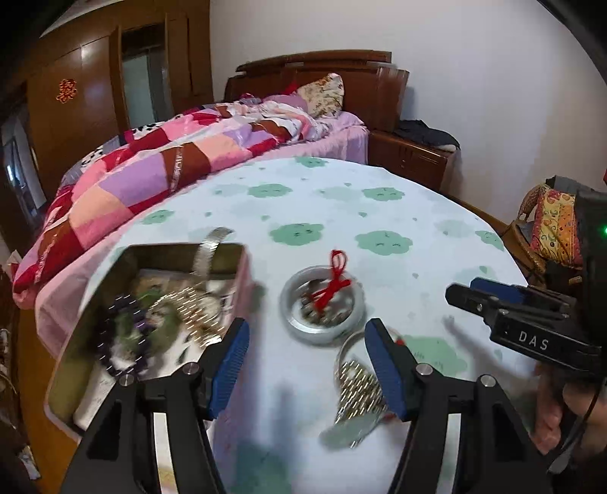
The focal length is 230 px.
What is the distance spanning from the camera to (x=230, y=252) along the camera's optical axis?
0.212 m

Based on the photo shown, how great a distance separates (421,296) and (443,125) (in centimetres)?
163.7

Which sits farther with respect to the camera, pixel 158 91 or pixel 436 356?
pixel 158 91

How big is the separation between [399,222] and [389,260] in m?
0.080

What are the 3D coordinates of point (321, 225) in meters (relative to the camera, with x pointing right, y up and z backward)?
(0.020, 0.047, -0.297)

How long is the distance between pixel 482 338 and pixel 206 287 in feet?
0.885

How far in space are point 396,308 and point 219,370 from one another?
0.174 m

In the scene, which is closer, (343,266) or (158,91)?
(343,266)

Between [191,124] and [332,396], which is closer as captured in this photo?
[332,396]

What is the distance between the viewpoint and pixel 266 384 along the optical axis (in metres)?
0.157

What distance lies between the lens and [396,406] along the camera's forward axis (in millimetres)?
64

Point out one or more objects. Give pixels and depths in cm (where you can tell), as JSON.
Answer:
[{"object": "pale green pendant", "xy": [351, 432], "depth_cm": 12.3}, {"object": "thin silver bangle", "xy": [343, 351]}, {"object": "red cord knot", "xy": [332, 288]}, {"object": "dark purple bead bracelet", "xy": [114, 338]}, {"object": "silver stretch watch band", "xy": [208, 250]}]

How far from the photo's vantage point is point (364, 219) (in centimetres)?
30.7

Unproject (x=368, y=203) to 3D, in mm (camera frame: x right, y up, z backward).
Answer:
(94, 88, -334)

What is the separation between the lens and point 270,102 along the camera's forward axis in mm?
1189

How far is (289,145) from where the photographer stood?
3.420ft

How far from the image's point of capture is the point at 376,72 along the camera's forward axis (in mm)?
1135

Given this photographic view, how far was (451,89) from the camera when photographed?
3.295ft
